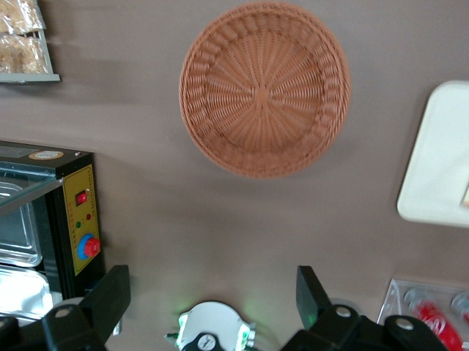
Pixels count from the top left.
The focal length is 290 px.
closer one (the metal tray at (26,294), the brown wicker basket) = brown wicker basket
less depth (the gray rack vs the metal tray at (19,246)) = gray rack
